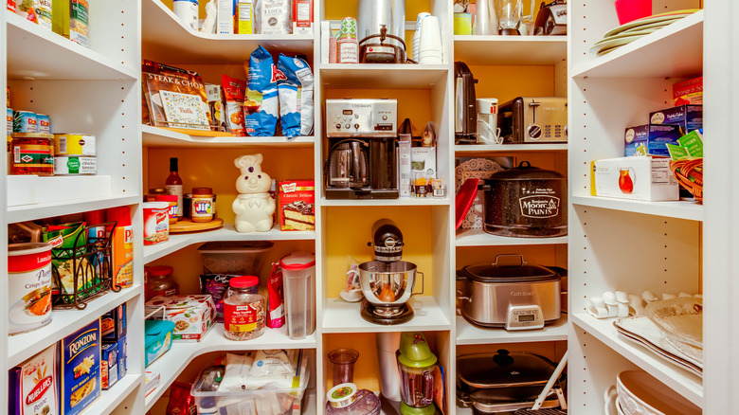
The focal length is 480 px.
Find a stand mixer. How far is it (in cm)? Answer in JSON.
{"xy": [387, 278], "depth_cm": 169.7}
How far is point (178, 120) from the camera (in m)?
1.587
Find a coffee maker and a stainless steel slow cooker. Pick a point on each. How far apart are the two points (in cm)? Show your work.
Coffee maker: at (361, 149), depth ≈ 169.4 cm
Stainless steel slow cooker: at (510, 294), depth ≈ 170.9 cm
Gap across the image ≈ 73.7 cm
Depth gap = 170.9 − 169.4 = 1.5 cm
Distance = √(gap across the image² + depth gap²) = √(73.7² + 1.5²) = 73.7 cm
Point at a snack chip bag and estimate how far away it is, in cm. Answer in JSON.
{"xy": [261, 95], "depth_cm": 168.4}
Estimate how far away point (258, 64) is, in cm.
167.1
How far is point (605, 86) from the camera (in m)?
1.306
